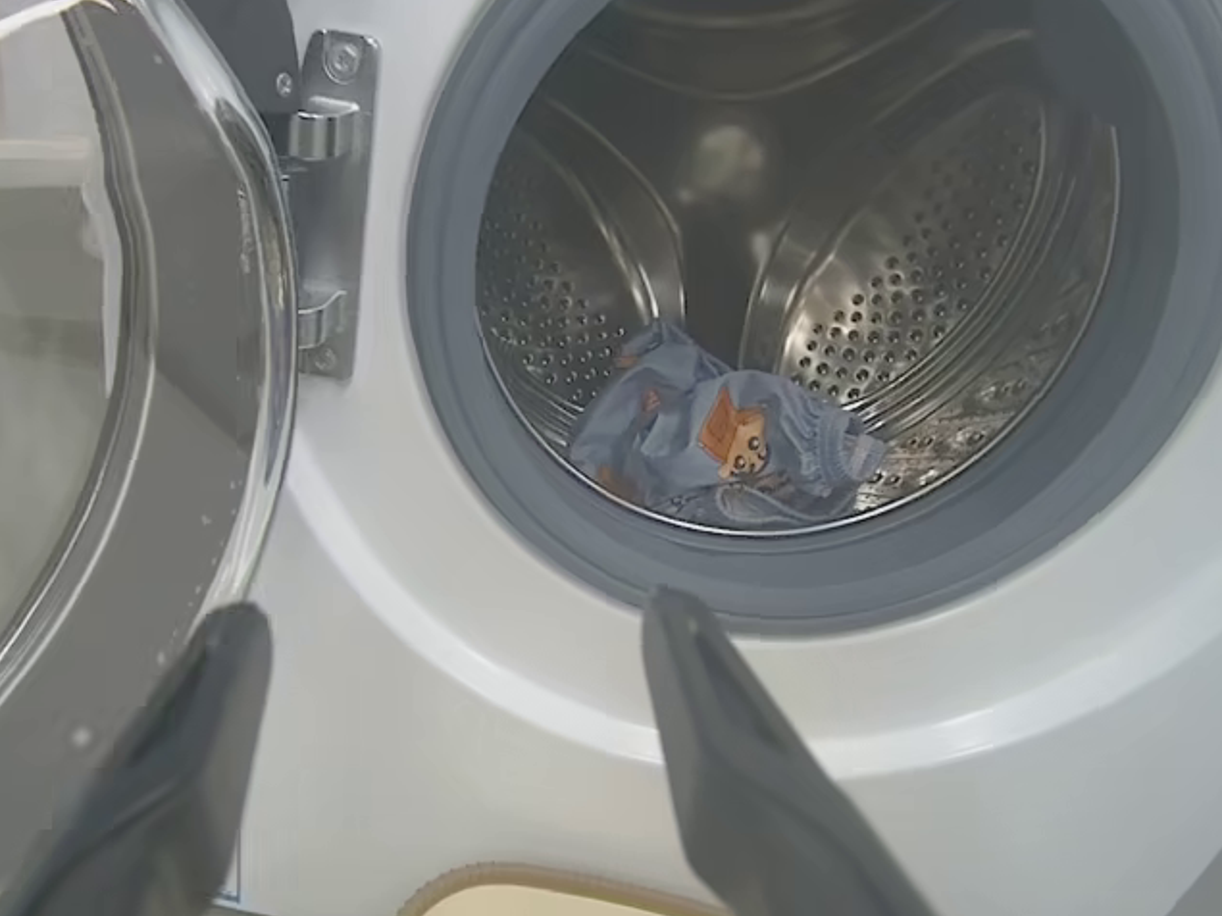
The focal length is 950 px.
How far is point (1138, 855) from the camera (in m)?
0.47
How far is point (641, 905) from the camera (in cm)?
50.9
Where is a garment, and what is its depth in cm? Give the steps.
Location: (736, 453)
Edge pixels: (604, 390), (849, 508)
Size in the image = √((849 − 604)² + (508 − 390)²) = 272 px
Real size ≈ 15.0 cm
Distance = focal length × real size / size in the image = 950 × 15.0 / 272 = 52.4 cm
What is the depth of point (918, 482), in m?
0.46
